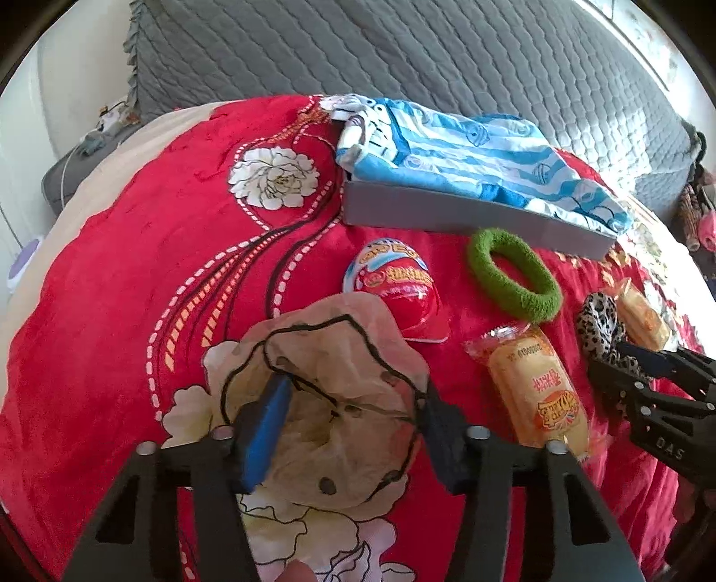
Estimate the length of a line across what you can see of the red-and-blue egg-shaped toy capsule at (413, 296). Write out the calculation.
Real size ≈ 6.2 cm
Endpoints: (357, 254), (448, 323)
Size in the image = √((448 − 357)² + (323 − 254)²) = 114 px
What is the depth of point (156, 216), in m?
0.17
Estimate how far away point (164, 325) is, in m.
0.12
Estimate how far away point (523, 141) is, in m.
0.29
